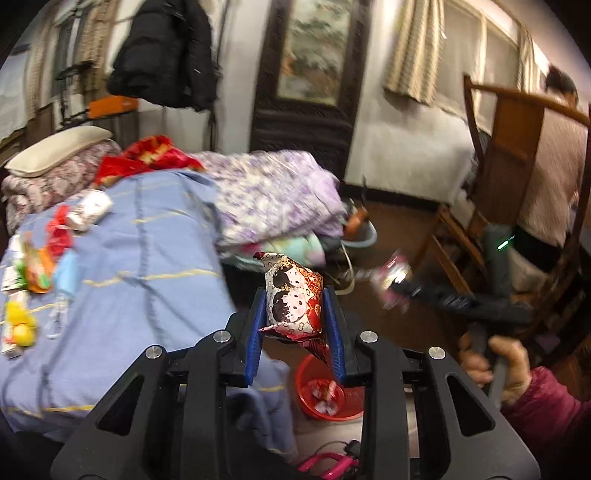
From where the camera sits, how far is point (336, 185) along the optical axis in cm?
69.8

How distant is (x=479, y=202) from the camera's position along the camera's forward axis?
21.98 inches

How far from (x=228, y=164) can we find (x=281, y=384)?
974mm

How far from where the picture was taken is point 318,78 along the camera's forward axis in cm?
103.4

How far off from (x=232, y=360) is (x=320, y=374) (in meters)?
0.619

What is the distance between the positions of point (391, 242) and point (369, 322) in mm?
633

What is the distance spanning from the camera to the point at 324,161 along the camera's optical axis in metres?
1.267

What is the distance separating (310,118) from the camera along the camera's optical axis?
3.766 ft

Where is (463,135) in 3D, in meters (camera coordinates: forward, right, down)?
(1.369, 1.382, -0.833)

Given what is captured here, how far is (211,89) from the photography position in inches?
37.14

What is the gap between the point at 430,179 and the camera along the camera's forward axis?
160.8 centimetres

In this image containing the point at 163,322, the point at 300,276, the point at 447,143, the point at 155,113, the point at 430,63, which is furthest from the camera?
the point at 447,143

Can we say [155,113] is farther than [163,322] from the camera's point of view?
Yes

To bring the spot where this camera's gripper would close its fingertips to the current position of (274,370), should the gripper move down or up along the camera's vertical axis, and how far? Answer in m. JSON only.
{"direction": "down", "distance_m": 0.116}

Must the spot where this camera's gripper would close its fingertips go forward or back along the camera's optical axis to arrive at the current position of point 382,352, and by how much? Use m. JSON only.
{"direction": "back", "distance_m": 0.065}

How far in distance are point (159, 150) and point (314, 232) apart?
32.74 inches

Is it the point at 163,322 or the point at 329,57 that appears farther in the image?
the point at 329,57

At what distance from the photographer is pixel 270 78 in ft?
3.365

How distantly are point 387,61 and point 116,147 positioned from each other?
1.852 m

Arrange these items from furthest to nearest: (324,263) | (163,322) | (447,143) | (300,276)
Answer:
(447,143)
(324,263)
(163,322)
(300,276)

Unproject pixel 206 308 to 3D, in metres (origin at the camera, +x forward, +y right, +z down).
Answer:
(0.218, -0.095, 0.076)

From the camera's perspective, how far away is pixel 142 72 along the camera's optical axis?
532mm

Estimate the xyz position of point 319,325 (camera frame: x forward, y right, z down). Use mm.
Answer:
(101, 11, 42)

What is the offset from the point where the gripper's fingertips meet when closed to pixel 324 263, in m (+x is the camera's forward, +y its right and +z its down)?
(0.529, 0.080, 0.046)

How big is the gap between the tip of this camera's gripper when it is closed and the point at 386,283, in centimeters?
17.0

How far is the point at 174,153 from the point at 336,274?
93.4 cm

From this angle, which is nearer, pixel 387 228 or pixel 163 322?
pixel 163 322
